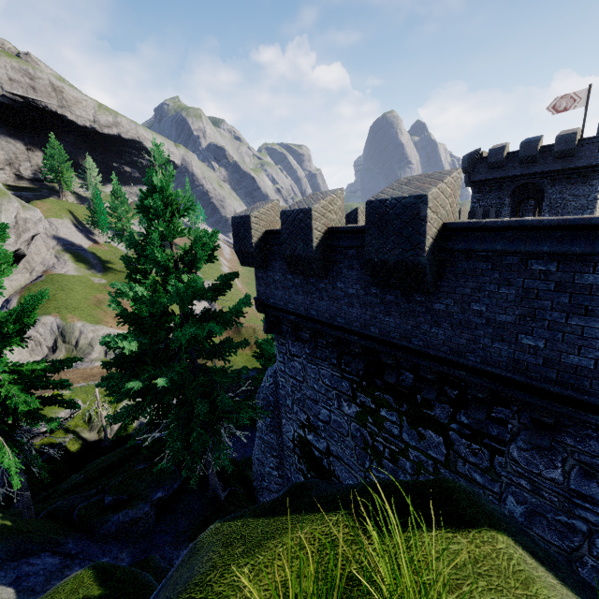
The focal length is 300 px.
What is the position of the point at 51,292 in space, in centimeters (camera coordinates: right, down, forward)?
(-3467, -98, 4178)

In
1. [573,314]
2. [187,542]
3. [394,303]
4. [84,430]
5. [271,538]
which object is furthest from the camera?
[84,430]

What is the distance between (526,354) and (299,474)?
407 inches

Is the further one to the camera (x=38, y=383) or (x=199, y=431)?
(x=38, y=383)

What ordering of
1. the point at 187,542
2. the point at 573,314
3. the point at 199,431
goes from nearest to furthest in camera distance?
the point at 573,314, the point at 199,431, the point at 187,542

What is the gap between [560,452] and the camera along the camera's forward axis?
5.16 metres

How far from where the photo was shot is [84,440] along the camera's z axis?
68.4 ft

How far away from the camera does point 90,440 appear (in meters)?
21.1

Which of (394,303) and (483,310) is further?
(394,303)

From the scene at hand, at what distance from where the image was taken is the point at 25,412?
8969 millimetres

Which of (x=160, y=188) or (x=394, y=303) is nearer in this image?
(x=394, y=303)

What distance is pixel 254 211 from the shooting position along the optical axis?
991 centimetres

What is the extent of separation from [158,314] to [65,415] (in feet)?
51.9

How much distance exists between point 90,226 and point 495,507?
241 feet

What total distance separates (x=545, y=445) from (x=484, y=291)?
2.82m

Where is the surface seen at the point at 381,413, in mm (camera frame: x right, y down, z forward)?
(2234, 3103, 8172)

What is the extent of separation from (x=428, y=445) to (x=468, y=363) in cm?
284

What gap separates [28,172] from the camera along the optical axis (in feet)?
204

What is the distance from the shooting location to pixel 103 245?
60188 millimetres

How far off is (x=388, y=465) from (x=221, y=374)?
5888 millimetres

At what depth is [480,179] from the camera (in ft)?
99.0

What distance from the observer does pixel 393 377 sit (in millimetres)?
7418

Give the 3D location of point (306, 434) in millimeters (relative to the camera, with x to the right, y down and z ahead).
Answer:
(264, 5091, 11273)
